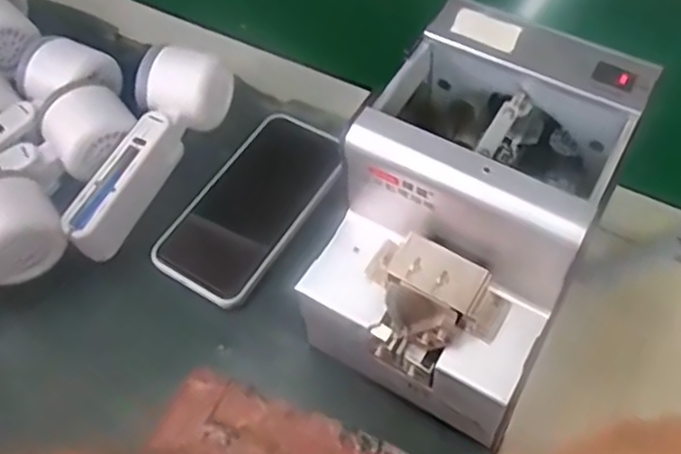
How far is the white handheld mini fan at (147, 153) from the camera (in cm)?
48.3
